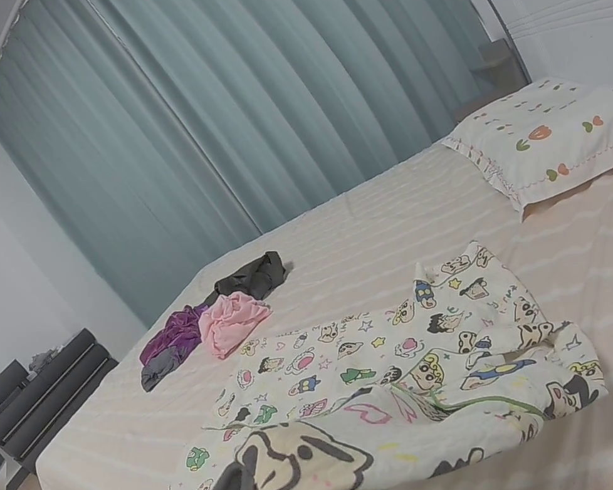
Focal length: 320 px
Need the closer of the point at [7, 272] and the point at [319, 61] to the camera. Answer: The point at [319, 61]
Find the depth of the point at [27, 217]. Round it. Answer: 219 cm
How far is the point at [95, 204] located from the point at [56, 150]? Round it. Answer: 57 cm
i need the depth for the point at [319, 191]
Round it. Answer: 189 cm
What's the camera depth reading for the point at [56, 150]? Round it. Answer: 209 cm
please estimate depth for the point at [95, 204]
Round it. Answer: 225 cm
